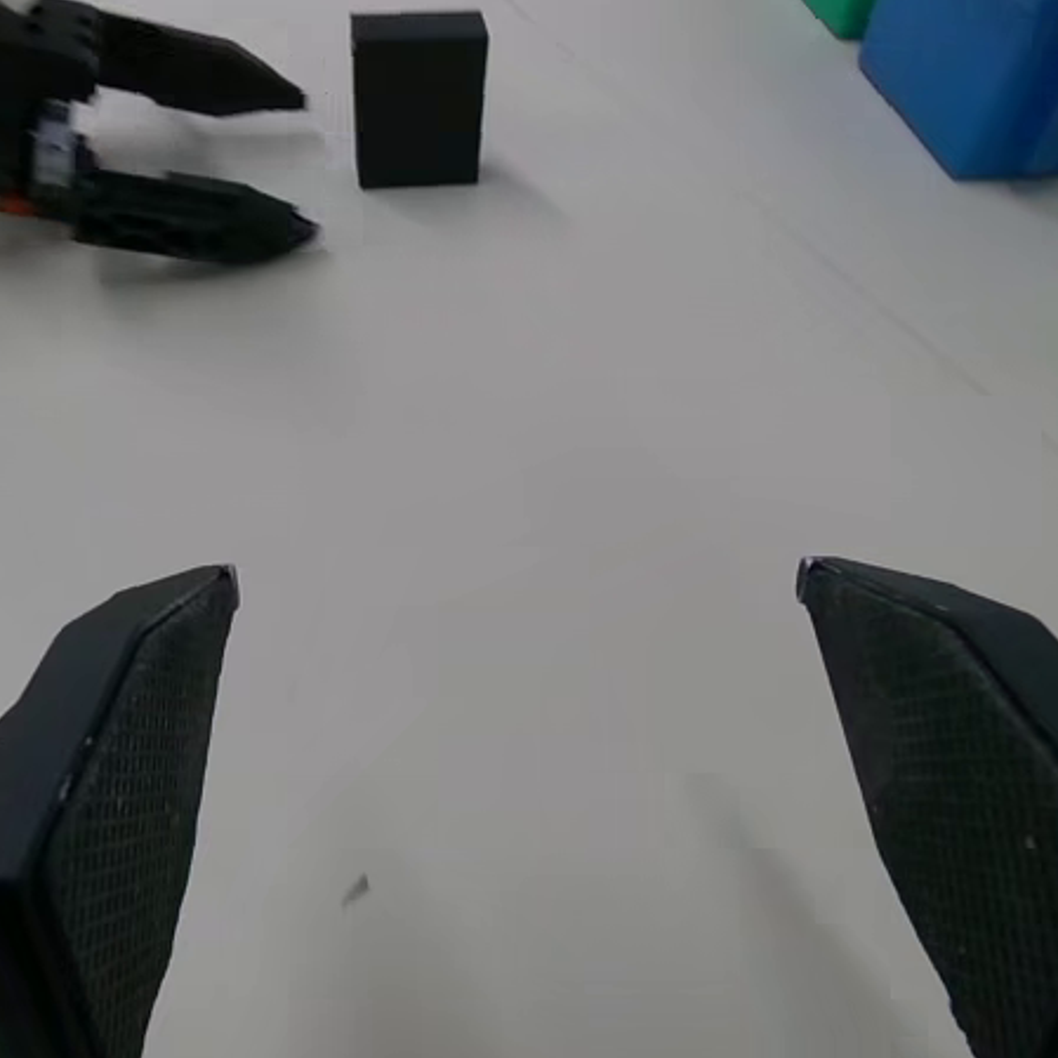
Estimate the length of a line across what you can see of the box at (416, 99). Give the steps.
True size ≈ 4.6 cm
Edge pixels: (355, 101), (485, 98)
Size in the image = √((485 − 355)² + (101 − 98)²) = 130 px
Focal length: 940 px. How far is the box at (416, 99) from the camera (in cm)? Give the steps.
Distance = focal length × true size / size in the image = 940 × 4.6 / 130 = 33.3 cm
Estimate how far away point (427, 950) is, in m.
0.165
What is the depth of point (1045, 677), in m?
0.070
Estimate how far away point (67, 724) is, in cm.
6.7
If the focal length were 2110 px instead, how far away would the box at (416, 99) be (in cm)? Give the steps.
Distance = focal length × true size / size in the image = 2110 × 4.6 / 130 = 74.7 cm
